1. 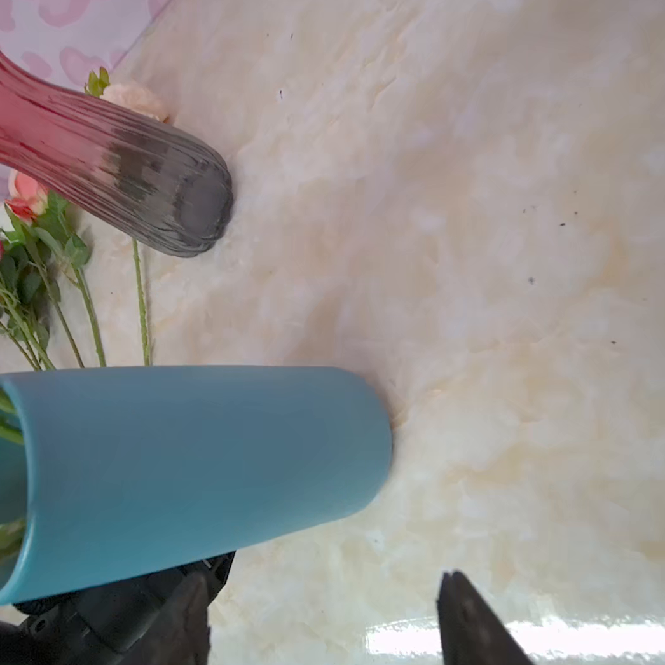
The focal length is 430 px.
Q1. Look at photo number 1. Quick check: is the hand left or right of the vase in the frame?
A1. Right

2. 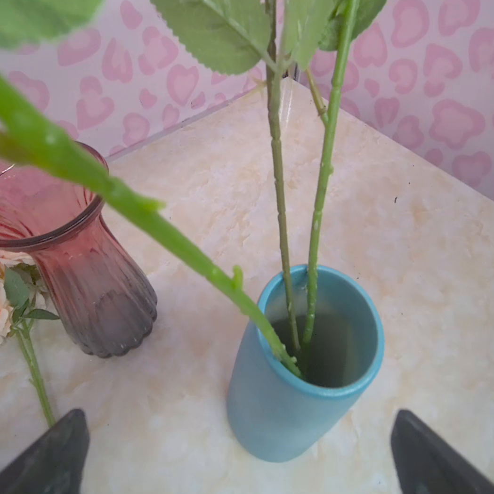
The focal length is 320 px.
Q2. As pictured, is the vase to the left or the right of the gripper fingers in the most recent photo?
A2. Left

